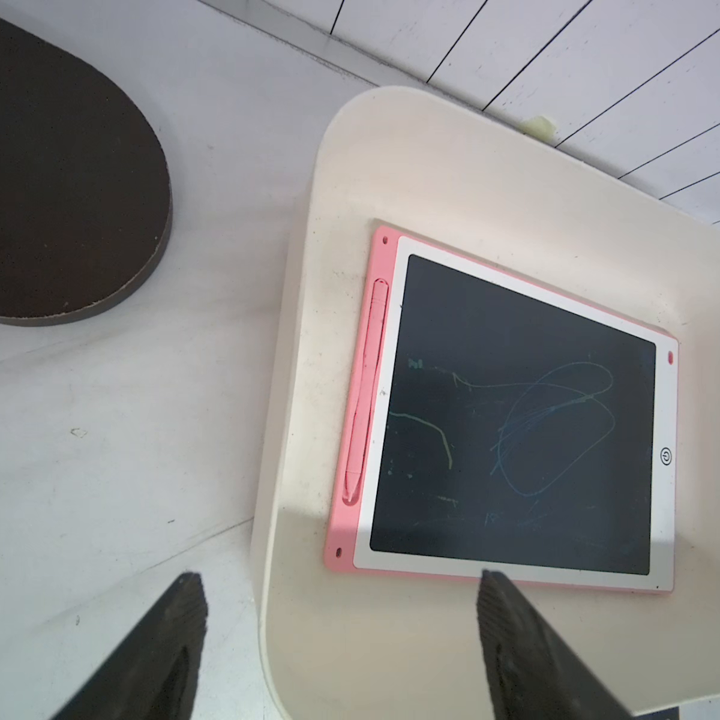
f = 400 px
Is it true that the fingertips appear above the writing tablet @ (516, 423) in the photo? no
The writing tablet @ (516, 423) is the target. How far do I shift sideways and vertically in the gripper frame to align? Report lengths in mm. right: 118 millimeters; down: 61 millimeters
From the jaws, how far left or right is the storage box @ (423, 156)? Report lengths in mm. right: 50 millimeters
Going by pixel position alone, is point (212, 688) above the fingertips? no
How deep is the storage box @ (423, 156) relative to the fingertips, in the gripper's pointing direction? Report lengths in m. roughly 0.18 meters
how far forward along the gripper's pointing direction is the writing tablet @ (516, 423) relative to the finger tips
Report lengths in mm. roughly 150 millimeters
